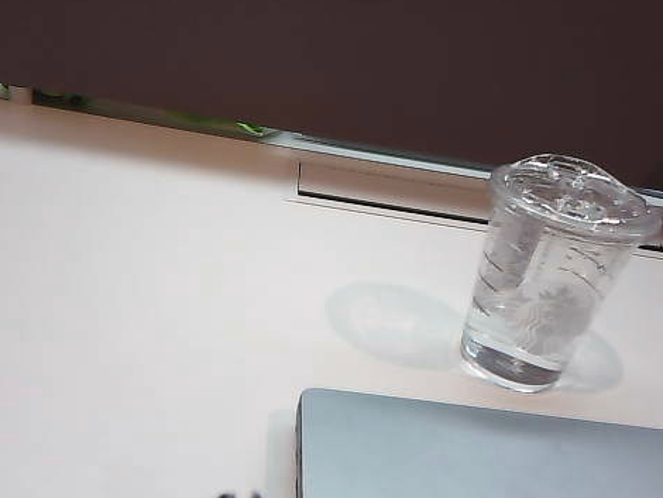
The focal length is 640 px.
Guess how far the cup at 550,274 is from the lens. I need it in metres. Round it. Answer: 0.36 metres from the camera.
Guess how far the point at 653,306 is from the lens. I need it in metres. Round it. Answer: 0.54 metres from the camera.
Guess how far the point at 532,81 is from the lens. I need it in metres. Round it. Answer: 0.69 metres from the camera.
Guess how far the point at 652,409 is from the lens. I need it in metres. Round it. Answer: 0.41 metres from the camera.
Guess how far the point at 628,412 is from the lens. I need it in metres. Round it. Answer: 0.41 metres from the camera.
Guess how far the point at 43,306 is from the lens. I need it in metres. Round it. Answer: 0.39 metres from the camera.
